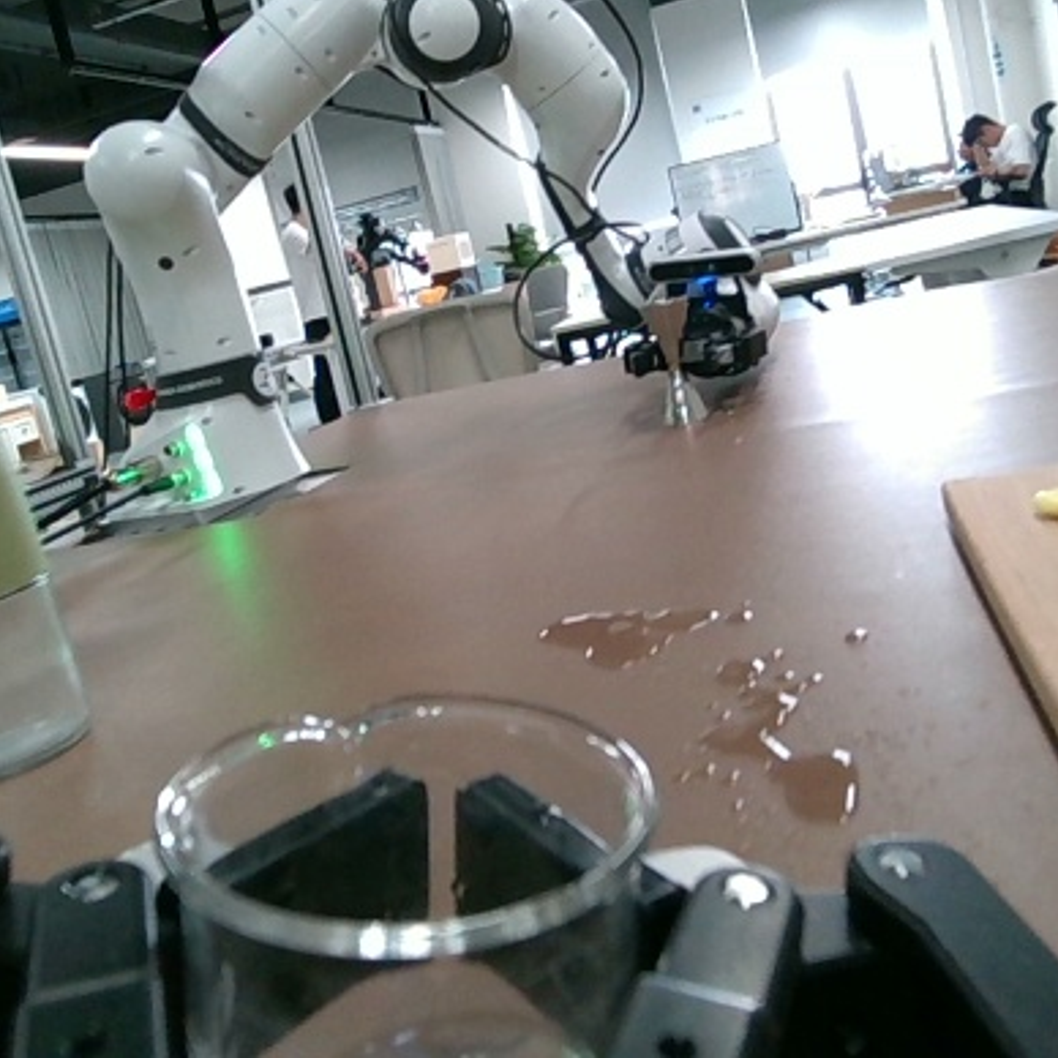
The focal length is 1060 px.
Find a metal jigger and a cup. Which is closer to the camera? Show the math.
Metal jigger: at (666, 314), depth ≈ 99.0 cm
Cup: at (404, 879), depth ≈ 12.8 cm
Compare the depths: 12.8 < 99.0
Closer to the camera: cup
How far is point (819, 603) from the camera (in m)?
0.481
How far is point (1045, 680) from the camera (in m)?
0.327
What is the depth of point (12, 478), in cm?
52.3
